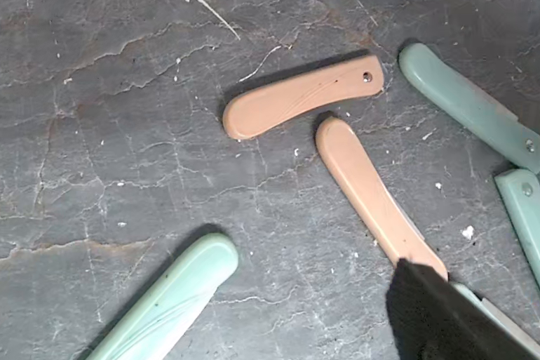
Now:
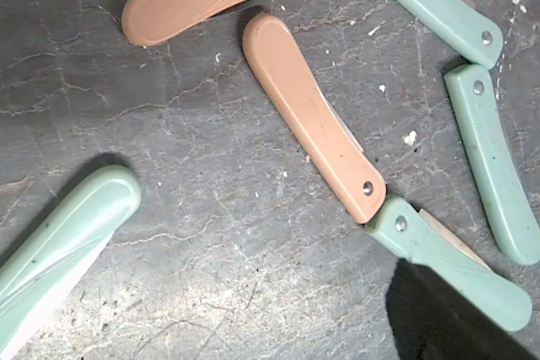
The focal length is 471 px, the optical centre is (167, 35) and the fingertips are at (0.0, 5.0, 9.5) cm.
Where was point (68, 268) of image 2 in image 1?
[181, 314]
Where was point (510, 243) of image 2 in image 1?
out of view
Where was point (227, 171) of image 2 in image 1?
[306, 247]
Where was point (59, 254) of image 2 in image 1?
[174, 301]
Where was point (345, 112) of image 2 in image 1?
[406, 204]
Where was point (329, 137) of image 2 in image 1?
[393, 223]
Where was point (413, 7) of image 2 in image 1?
[459, 117]
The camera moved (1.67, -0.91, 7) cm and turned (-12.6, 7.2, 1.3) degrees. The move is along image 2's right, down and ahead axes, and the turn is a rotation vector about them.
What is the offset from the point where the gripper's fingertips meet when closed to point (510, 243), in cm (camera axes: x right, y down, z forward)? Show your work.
In image 1: out of view, so can't triangulate
Estimated depth ~ 22.9 cm
Right of the camera ~ 16.7 cm
Down from the camera ~ 9.5 cm
From the fingertips = (right, down, depth) - fingertips = (16.7, 9.5, 22.9) - (0.0, 5.0, 9.5) = (16.7, 4.5, 13.4) cm
Is that point where the fingertips would close? no
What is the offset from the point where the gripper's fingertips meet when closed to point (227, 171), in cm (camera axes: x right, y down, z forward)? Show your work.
In image 1: (306, 247)
Lens distortion: small, but non-square pixels can throw off triangulation
Estimated depth ~ 20.6 cm
Right of the camera ~ 2.6 cm
Down from the camera ~ 5.6 cm
From the fingertips = (right, down, depth) - fingertips = (2.6, 5.6, 20.6) - (0.0, 5.0, 9.5) = (2.6, 0.6, 11.1) cm
Is that point where the fingertips would close? no
